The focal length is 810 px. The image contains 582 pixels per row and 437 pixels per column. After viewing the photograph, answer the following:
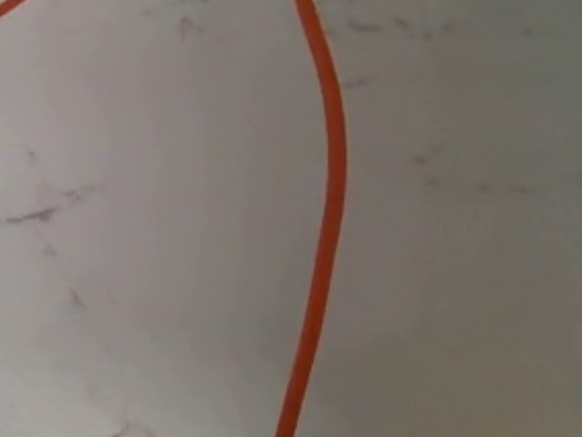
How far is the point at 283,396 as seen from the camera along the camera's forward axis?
0.370ft

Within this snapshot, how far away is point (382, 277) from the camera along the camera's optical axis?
10.6 cm

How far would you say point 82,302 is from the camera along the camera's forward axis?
0.426 feet

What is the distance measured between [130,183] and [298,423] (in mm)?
44

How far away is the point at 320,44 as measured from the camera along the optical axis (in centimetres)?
10.9

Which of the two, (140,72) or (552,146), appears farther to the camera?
(140,72)

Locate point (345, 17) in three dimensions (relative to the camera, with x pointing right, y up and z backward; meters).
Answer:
(0.007, 0.026, -0.108)

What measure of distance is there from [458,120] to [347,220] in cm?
1.9

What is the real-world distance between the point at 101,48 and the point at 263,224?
4.1 centimetres

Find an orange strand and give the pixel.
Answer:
(337, 122)

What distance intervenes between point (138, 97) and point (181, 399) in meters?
0.05

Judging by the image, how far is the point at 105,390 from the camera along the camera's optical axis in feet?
0.42

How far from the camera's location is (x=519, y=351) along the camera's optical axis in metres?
0.10

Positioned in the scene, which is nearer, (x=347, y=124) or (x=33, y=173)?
(x=347, y=124)

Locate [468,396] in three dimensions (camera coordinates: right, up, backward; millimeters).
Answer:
(21, -21, -101)

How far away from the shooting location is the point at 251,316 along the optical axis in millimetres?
115

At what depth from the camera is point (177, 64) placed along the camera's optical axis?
120 mm
